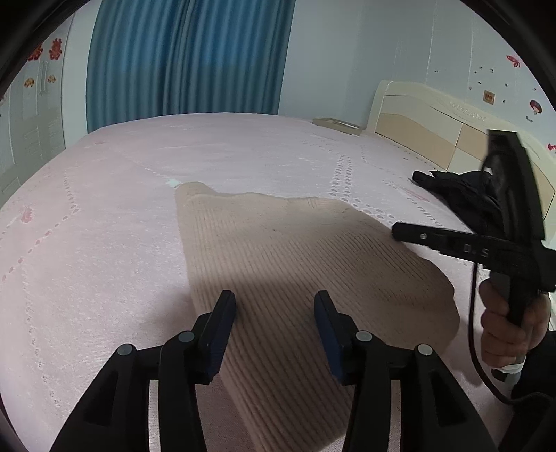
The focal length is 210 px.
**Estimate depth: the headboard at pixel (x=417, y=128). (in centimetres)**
115.0 centimetres

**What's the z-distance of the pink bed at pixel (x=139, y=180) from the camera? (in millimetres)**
348 millimetres

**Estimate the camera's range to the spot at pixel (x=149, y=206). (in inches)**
11.3 inches

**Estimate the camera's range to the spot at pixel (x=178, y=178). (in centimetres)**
36.6 centimetres

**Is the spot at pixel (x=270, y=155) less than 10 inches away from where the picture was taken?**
no

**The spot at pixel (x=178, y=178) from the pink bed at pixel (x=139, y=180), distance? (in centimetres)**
8.4 centimetres

